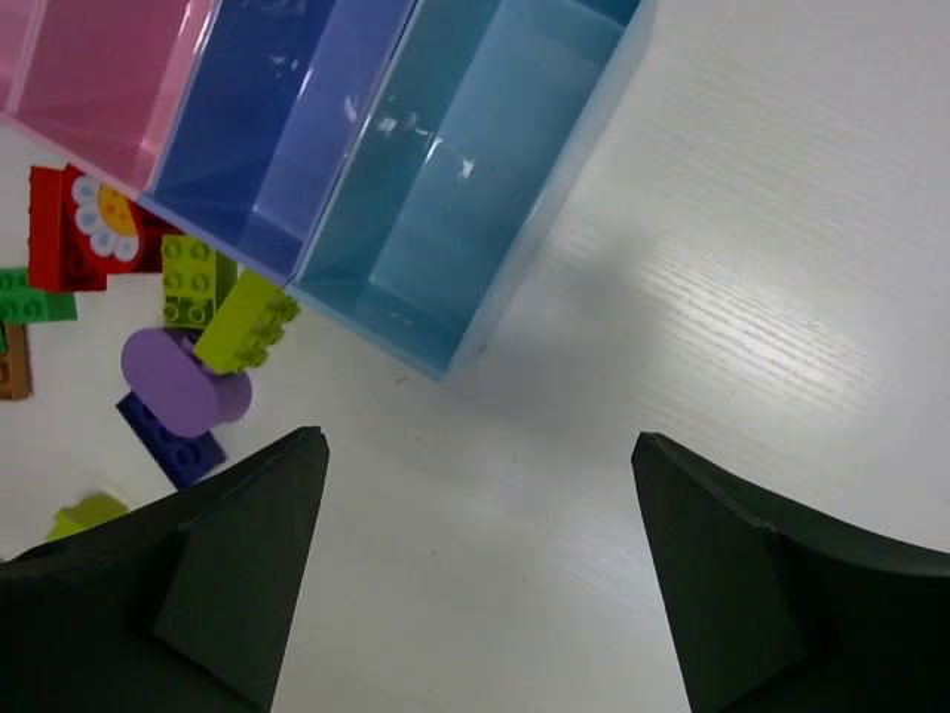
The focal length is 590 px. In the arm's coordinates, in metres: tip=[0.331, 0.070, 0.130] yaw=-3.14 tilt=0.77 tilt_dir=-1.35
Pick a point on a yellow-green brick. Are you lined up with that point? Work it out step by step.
Yellow-green brick: at (248, 323)
Spot straight below the gripper: (539, 376)
Error right in the image ≈ -0.139 m
Error up in the image ≈ 0.027 m
Image right, in the arm's axes = (cos(yaw), sin(yaw)) = (cos(-3.14), sin(-3.14)) = (-1.000, -0.002)
Image up, in the arm's axes = (-sin(yaw), cos(yaw)) = (0.002, -1.000)
Move = error right * image right + error up * image up = -0.139 * (-1.000, -0.002) + 0.027 * (0.002, -1.000) = (0.139, -0.027) m
New position = tip + move = (0.331, 0.070) + (0.139, -0.027) = (0.470, 0.043) m
Distance to move = sqrt(0.139^2 + (-0.027)^2) = 0.142 m
Lined up (within 0.02 m)? 0.142 >= 0.02, so no
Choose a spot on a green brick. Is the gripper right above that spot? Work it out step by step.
Green brick: at (24, 305)
Spot straight below the gripper: (539, 376)
Error right in the image ≈ -0.284 m
Error up in the image ≈ 0.037 m
Image right, in the arm's axes = (cos(yaw), sin(yaw)) = (cos(-3.14), sin(-3.14)) = (-1.000, -0.002)
Image up, in the arm's axes = (-sin(yaw), cos(yaw)) = (0.002, -1.000)
Move = error right * image right + error up * image up = -0.284 * (-1.000, -0.002) + 0.037 * (0.002, -1.000) = (0.284, -0.036) m
New position = tip + move = (0.331, 0.070) + (0.284, -0.036) = (0.615, 0.034) m
Distance to move = sqrt(0.284^2 + (-0.036)^2) = 0.286 m
Lined up (within 0.02 m)? 0.286 >= 0.02, so no
